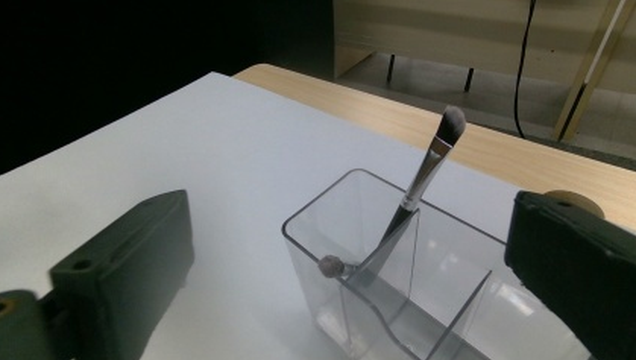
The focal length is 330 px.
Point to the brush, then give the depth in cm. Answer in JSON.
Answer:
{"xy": [422, 181], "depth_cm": 15.4}

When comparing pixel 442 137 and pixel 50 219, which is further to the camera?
pixel 50 219

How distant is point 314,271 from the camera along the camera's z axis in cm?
15.8

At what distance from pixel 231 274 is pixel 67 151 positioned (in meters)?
0.342

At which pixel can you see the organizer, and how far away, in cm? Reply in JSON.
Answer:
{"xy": [392, 272], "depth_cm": 18.1}

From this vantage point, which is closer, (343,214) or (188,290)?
(343,214)

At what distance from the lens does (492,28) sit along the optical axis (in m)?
1.193

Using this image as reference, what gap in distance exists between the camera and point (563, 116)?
1.268m

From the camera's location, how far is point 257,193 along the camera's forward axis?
0.333 m

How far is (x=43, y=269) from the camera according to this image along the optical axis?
29.6cm

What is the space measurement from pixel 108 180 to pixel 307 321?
29.8 cm

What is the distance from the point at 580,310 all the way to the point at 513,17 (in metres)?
1.371

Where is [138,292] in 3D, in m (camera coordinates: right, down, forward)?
(-0.035, 0.022, 0.064)

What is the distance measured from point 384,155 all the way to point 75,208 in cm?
33.7

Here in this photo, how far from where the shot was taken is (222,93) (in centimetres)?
50.8

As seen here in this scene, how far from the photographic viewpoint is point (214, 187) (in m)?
0.349

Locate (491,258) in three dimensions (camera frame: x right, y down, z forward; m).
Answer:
(0.080, 0.036, 0.151)

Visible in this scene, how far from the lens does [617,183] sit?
12.18 inches

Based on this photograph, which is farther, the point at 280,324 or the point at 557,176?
the point at 557,176
